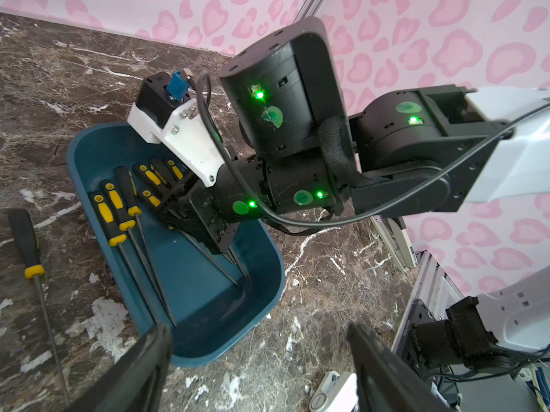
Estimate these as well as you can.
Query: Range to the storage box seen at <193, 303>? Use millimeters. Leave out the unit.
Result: 259
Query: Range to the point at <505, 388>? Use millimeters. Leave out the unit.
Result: 548
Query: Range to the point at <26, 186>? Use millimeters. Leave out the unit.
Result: 220
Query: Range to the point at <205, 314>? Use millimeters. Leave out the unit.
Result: 260
